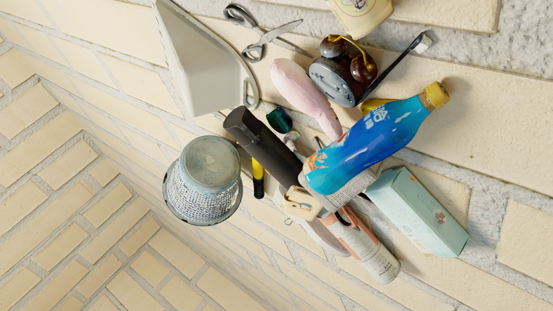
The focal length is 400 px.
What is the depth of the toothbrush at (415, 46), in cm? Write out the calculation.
Edges: (357, 105), (428, 34)
Actual size parallel to the image plane ≈ 13.3 cm
Size in the image = √((428 - 357)² + (105 - 34)²) = 100 px
Distance = focal length · actual size / size in the image = 400 · 13.3 / 100 = 53.2 cm
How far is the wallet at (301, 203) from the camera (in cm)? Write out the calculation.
Edges: (284, 193), (317, 215)
Actual size parallel to the image plane ≈ 8.5 cm
Size in the image = √((317 - 284)² + (215 - 193)²) = 40 px
Distance = focal length · actual size / size in the image = 400 · 8.5 / 40 = 85.0 cm
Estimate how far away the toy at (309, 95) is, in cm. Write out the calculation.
Edges: (273, 59), (341, 135)
Actual size parallel to the image plane ≈ 15.8 cm
Size in the image = √((341 - 273)² + (135 - 59)²) = 102 px
Distance = focal length · actual size / size in the image = 400 · 15.8 / 102 = 62.0 cm
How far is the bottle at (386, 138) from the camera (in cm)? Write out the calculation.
Edges: (306, 181), (446, 90)
Actual size parallel to the image plane ≈ 22.5 cm
Size in the image = √((446 - 306)² + (181 - 90)²) = 167 px
Distance = focal length · actual size / size in the image = 400 · 22.5 / 167 = 53.9 cm
